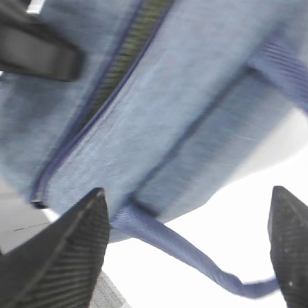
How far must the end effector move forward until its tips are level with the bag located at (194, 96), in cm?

Roughly 5 cm

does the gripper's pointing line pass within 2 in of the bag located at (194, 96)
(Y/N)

Y

